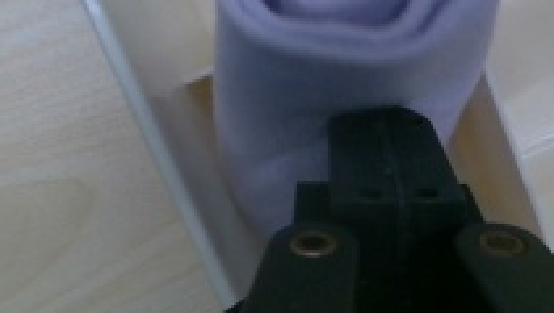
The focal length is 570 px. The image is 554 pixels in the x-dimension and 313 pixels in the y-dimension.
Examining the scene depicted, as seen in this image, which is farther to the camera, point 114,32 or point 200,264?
point 200,264

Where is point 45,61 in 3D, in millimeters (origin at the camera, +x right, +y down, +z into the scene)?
(-62, -26, 158)

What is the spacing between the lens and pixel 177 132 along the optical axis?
0.09 m

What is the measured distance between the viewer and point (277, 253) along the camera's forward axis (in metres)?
0.07

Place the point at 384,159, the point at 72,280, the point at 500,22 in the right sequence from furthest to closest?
the point at 72,280 → the point at 500,22 → the point at 384,159

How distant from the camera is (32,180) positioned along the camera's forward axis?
0.17 metres

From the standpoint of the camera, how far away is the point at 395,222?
0.254 feet

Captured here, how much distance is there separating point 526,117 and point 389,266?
0.332 ft

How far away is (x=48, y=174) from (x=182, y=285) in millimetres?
50

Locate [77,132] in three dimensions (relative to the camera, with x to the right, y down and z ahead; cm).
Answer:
(-5.5, -0.7, 16.3)

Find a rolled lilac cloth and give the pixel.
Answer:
[342, 24]

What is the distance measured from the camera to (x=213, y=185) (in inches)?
4.09

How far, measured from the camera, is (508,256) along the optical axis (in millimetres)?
68

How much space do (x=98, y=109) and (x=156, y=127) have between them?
0.08 metres

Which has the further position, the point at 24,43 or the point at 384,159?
the point at 24,43

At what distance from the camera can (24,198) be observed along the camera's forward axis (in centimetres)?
16.8

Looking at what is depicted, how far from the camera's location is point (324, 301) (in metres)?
0.06
